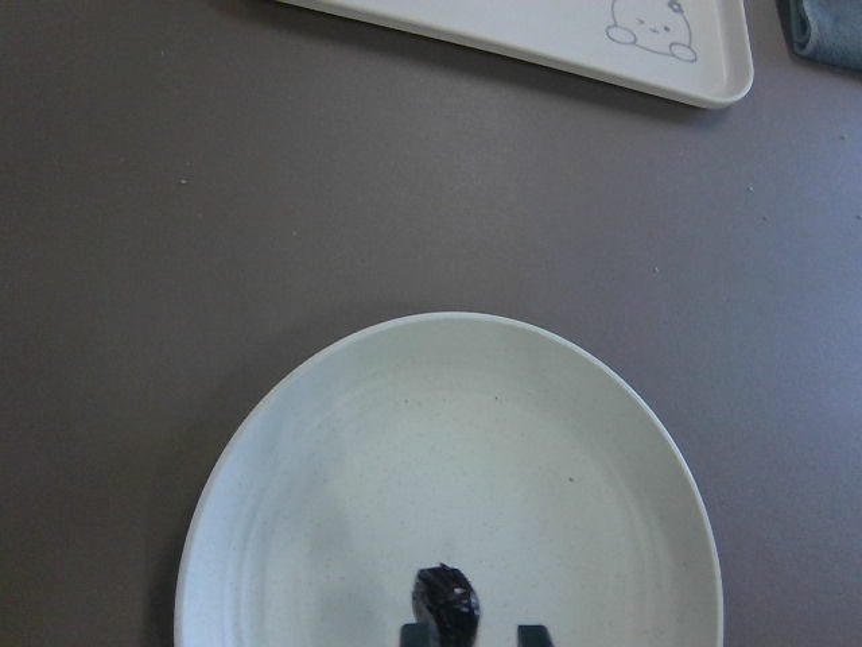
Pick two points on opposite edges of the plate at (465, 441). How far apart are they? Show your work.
Real size ≈ 18.6 cm
Edge pixels: (209, 479), (692, 479)
Size in pixels = 692 - 209 = 483 px
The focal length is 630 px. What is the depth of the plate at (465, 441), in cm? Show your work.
Distance = focal length · real size / size in pixels = 630 · 18.6 / 483 = 24.3 cm
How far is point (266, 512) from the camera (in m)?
0.224
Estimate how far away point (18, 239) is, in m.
0.236
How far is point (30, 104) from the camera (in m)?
0.251
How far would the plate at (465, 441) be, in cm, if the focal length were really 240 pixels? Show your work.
Distance = focal length · real size / size in pixels = 240 · 18.6 / 483 = 9.2 cm
